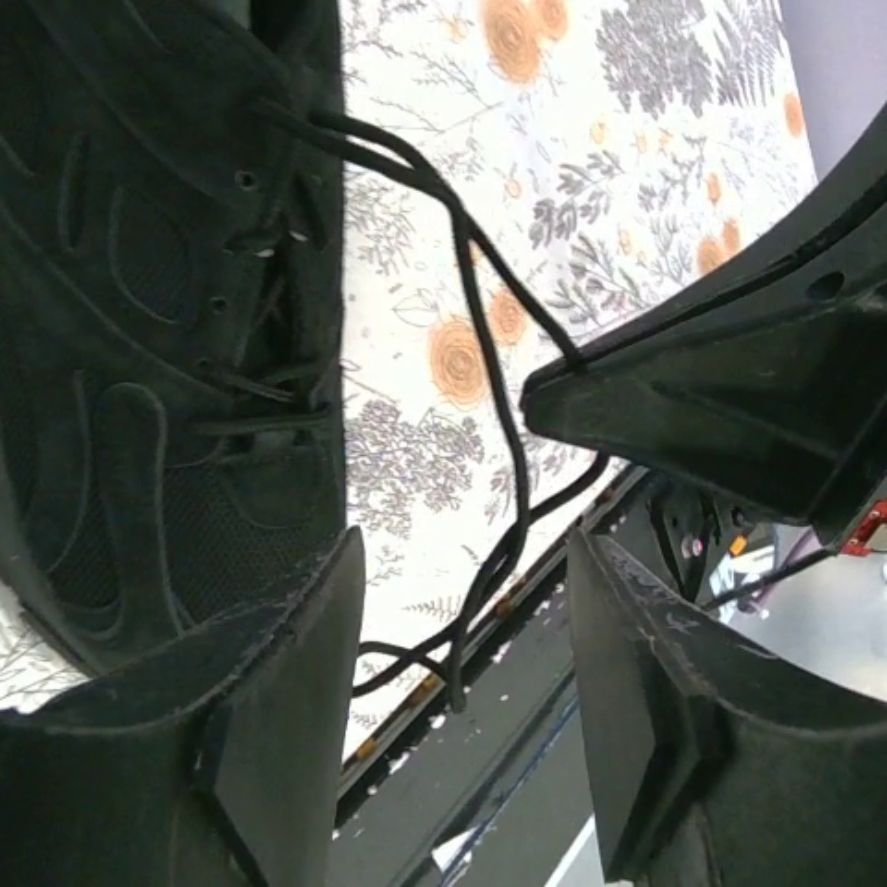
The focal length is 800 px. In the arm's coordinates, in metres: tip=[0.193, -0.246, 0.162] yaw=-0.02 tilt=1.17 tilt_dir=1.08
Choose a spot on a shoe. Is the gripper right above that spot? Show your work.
Shoe: pixel (133, 315)
Going straight down, the gripper lands at: (239, 543)
Offset right in the picture ~ -0.031 m
Offset up in the picture ~ 0.053 m
Picture right, in the arm's axes = (cos(yaw), sin(yaw)) = (cos(-0.02), sin(-0.02)) = (1.000, -0.020)
Picture up, in the arm's axes = (-sin(yaw), cos(yaw)) = (0.020, 1.000)
Move = offset right * picture right + offset up * picture up = -0.031 * (1.000, -0.020) + 0.053 * (0.020, 1.000) = (-0.030, 0.054) m
New position = tip + move = (0.193, -0.246) + (-0.030, 0.054) = (0.163, -0.192) m
Distance to move = sqrt((-0.030)**2 + 0.054**2) = 0.062 m
Lined up (within 0.02 m)? 0.062 >= 0.02, so no
